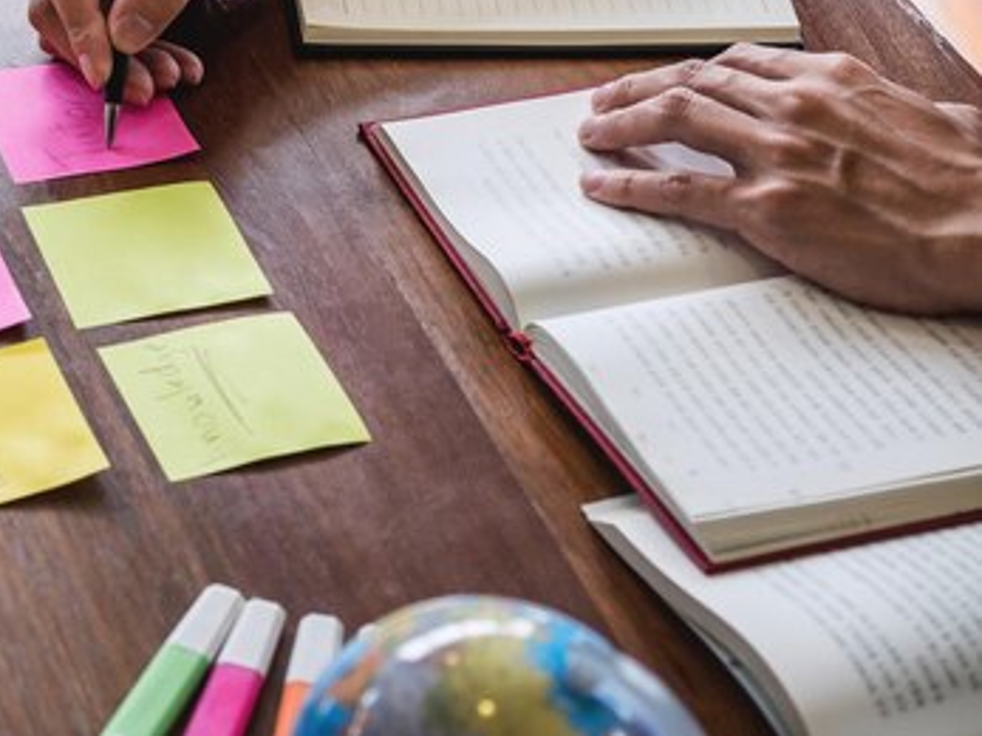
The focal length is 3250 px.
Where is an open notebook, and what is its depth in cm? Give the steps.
Pixel: (697, 343)
Edges: (369, 128), (980, 513)
Apparent size = √((980 − 369)² + (513 − 128)²) = 722 px
True size ≈ 24.1 cm
Depth = focal length × true size ÷ apparent size = 3250 × 24.1 ÷ 722 = 108.5 cm
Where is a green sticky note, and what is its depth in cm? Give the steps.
Pixel: (233, 394)
Edges: (117, 386), (352, 406)
Apparent size = √((352 − 117)² + (406 − 386)²) = 236 px
True size ≈ 7.7 cm
Depth = focal length × true size ÷ apparent size = 3250 × 7.7 ÷ 236 = 106.0 cm
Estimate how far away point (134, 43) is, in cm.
117.8
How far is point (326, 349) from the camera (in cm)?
109.2
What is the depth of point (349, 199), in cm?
115.7
